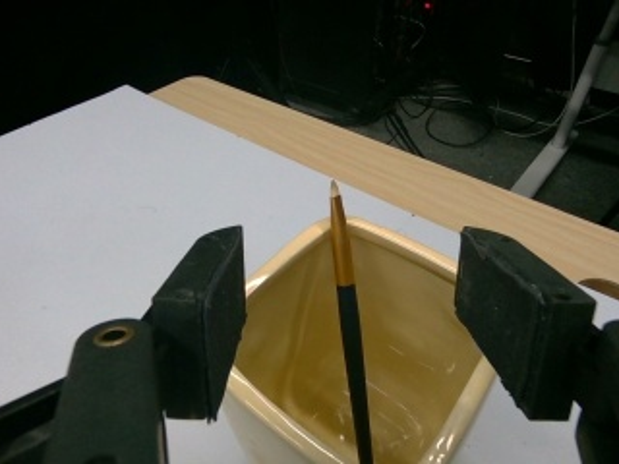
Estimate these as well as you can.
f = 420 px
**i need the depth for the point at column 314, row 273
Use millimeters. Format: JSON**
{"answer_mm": 174}

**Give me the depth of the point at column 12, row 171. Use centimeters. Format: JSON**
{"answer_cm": 39.9}

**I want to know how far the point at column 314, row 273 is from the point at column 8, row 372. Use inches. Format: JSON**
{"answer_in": 8.0}

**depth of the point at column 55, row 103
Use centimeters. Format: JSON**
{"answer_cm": 111.7}

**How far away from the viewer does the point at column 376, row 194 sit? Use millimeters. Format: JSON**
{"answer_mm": 386}

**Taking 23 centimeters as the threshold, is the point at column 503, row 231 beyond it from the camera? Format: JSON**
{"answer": true}

